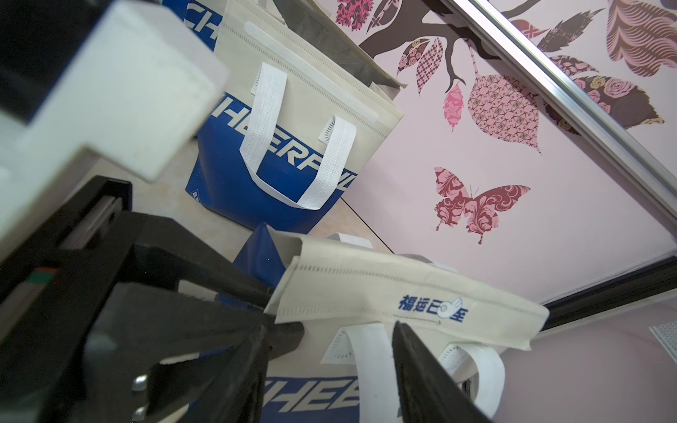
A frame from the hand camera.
How far from the tips of my gripper is the bag at column 290, row 135? [cm]
Answer:
22.7 cm
up or down in the picture so the gripper points at the white handle at column 271, row 80
Answer:
up
If I wanted my jaws lined up with the white handle at column 271, row 80, how far would I slide sideways? [cm]
Answer:
left by 6.0 cm
Along the approach direction, how far is the white handle at column 271, row 80 past the fingertips? [cm]
Answer:
19.7 cm
